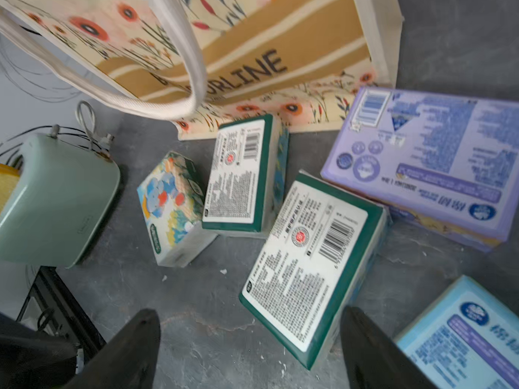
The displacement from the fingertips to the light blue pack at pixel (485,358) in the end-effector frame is 0.14m right, 0.07m down and 0.03m forward.
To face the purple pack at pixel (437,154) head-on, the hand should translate 0.15m right and 0.01m up.
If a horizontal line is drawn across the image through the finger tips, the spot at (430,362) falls below it.
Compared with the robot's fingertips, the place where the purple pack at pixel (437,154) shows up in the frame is higher.
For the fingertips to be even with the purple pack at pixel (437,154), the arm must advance 0.12m.
